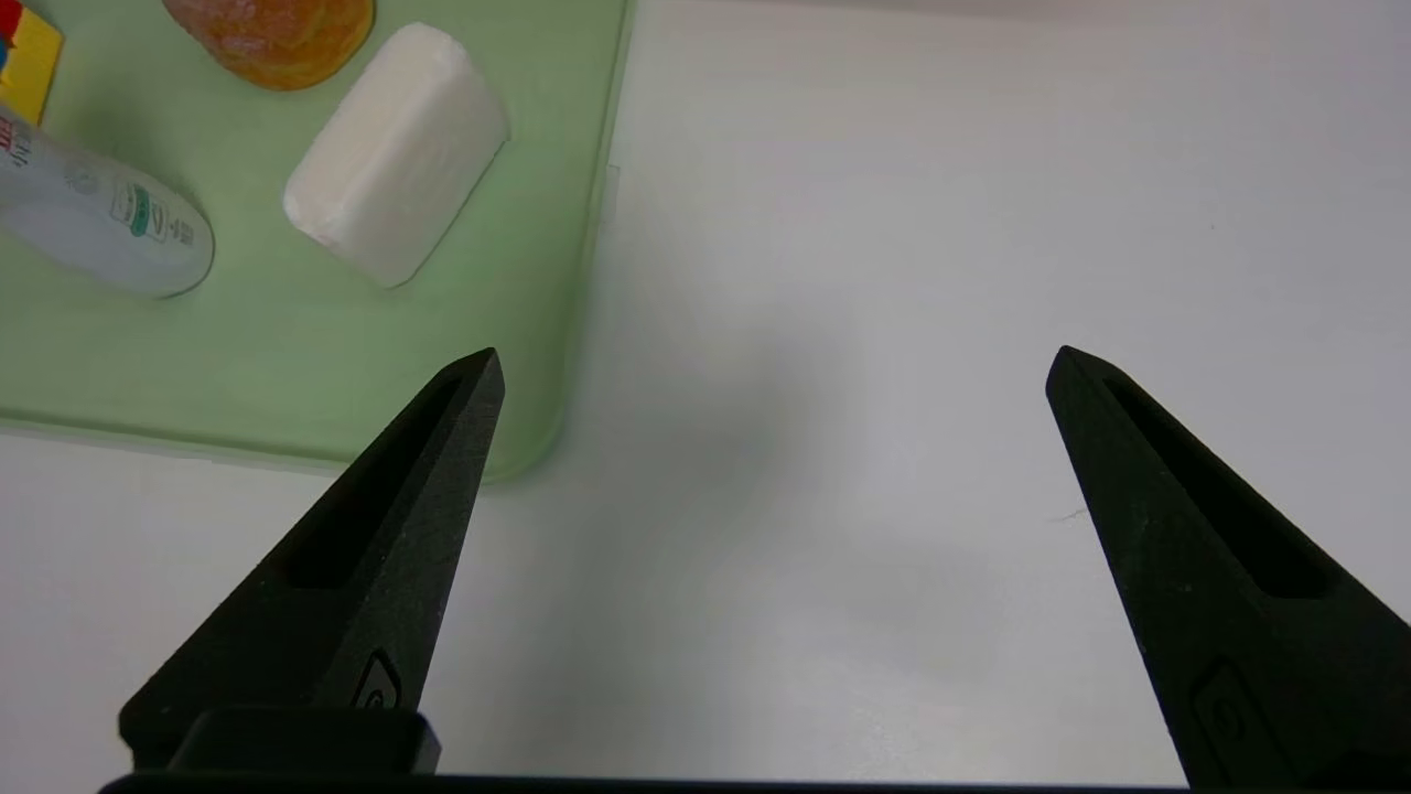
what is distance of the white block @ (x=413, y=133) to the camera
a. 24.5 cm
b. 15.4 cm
a
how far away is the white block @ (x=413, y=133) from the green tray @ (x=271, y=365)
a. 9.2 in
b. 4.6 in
b
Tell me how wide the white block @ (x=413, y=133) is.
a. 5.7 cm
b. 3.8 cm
a
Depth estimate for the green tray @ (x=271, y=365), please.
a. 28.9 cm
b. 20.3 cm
a
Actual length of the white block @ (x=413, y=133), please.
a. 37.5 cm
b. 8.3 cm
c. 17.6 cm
b
